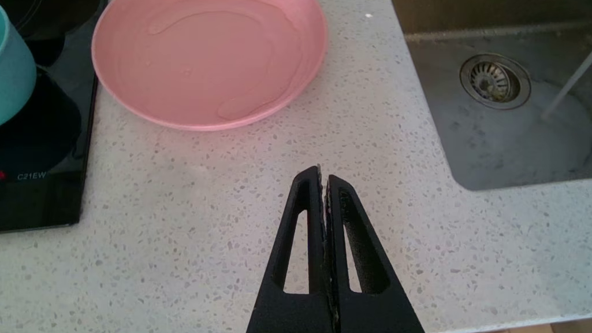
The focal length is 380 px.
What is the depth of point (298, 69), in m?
0.338
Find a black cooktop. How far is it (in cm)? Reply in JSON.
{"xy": [5, 182], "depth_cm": 29.2}
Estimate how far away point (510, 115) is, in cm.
60.1
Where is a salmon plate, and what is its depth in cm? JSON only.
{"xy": [209, 51], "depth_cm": 35.5}
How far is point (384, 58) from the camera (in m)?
0.360
